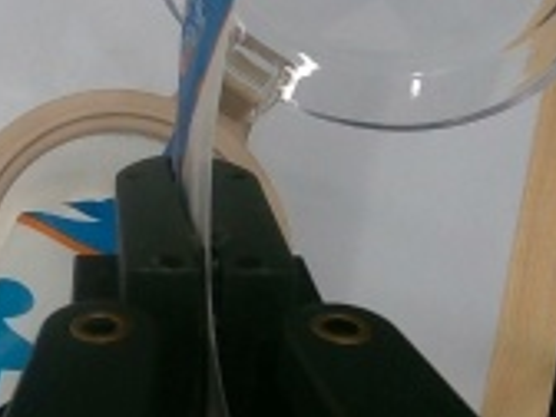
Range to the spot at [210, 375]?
8.7 cm
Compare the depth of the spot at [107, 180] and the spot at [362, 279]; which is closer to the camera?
The spot at [107, 180]
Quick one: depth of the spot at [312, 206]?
28.0 cm
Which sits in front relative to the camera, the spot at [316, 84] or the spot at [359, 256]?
The spot at [316, 84]
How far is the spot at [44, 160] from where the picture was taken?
15.6 cm
